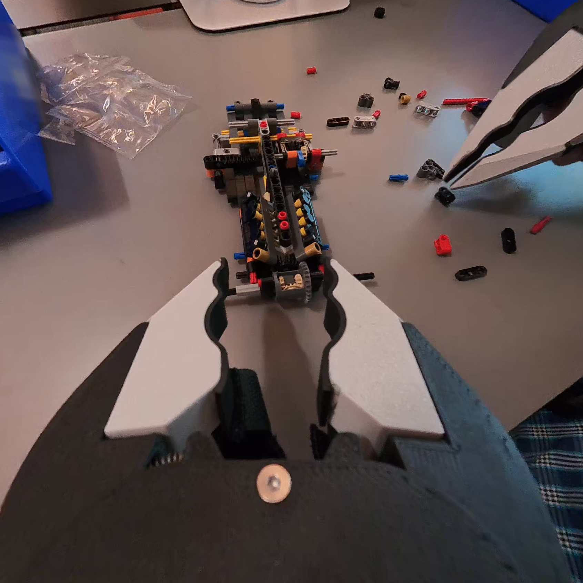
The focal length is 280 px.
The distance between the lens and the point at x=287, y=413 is 16.8cm.
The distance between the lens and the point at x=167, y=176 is 23.9cm.
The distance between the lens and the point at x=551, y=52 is 19.2cm.
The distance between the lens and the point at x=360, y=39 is 36.3cm.
